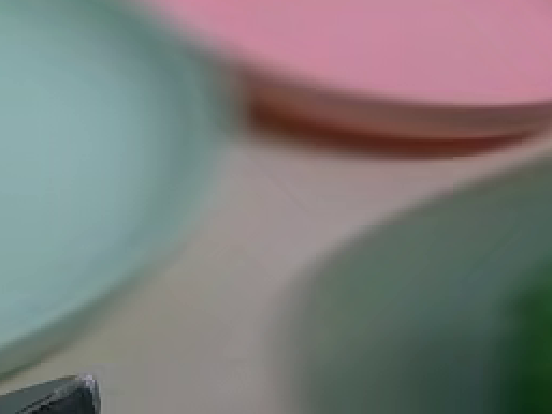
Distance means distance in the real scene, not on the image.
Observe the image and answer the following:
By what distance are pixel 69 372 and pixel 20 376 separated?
11 mm

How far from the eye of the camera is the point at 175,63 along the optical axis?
269 millimetres

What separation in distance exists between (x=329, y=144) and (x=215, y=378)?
0.333ft

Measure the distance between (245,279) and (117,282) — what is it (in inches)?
1.46

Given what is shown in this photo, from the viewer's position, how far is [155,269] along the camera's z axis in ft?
0.708

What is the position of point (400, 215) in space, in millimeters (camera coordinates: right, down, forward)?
(35, 3, 240)

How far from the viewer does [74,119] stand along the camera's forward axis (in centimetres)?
25.9

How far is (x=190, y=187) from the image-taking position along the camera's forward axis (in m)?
0.224

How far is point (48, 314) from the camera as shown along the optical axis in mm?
180

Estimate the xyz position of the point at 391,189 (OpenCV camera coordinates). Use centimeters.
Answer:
(3.4, -0.5, 25.0)

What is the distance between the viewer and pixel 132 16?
28.5 cm

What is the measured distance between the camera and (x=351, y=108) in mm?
255

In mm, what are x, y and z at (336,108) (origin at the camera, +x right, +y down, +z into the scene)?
(18, -28, 256)

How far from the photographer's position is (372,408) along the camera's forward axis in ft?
0.597

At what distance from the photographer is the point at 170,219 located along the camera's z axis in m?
0.212
